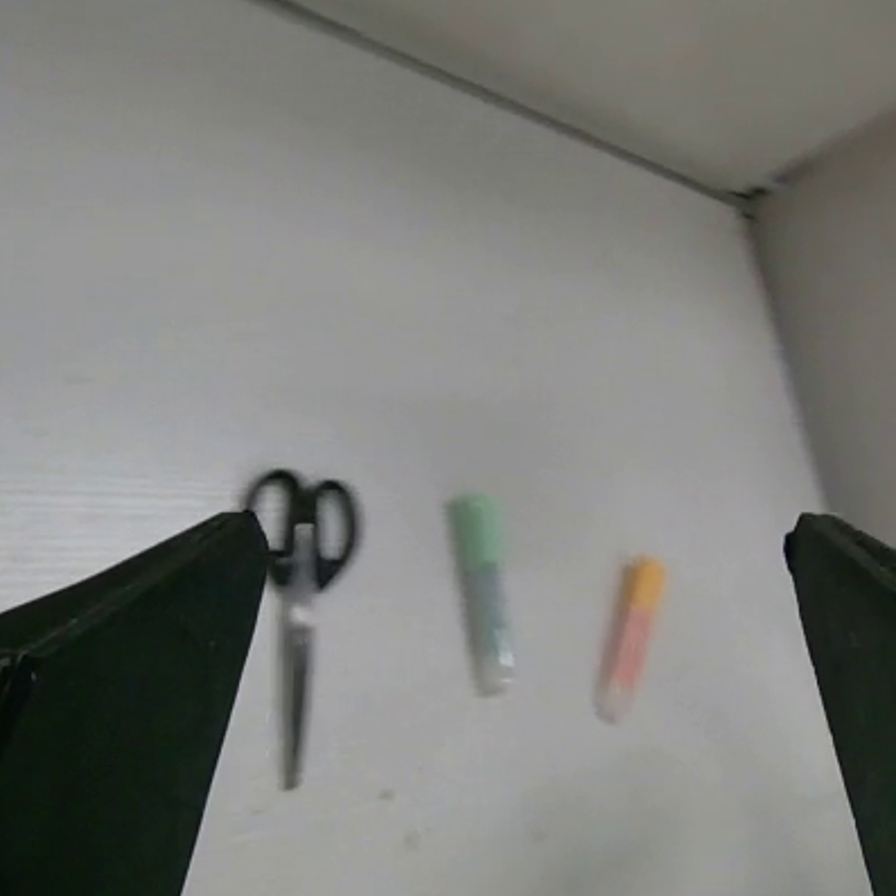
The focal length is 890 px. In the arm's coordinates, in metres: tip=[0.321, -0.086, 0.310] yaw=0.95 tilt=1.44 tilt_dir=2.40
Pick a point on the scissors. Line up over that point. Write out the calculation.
Scissors: at (301, 567)
Going straight down, the gripper lands at: (22, 746)
Gap right in the picture: about 0.105 m
Gap up in the picture: about 0.100 m
Picture right, in the arm's axes = (cos(yaw), sin(yaw)) = (cos(0.95), sin(0.95)) = (0.582, 0.813)
Picture up, in the arm's axes = (-sin(yaw), cos(yaw)) = (-0.813, 0.582)
Move = gap right * picture right + gap up * picture up = 0.105 * (0.582, 0.813) + 0.100 * (-0.813, 0.582) = (-0.020, 0.144) m
Goal = tip + move = (0.321, -0.086) + (-0.020, 0.144) = (0.301, 0.058) m
Length of the move = sqrt((-0.020)^2 + 0.144^2) = 0.145 m
Already lined up (within 0.02 m)? 0.145 >= 0.02, so no
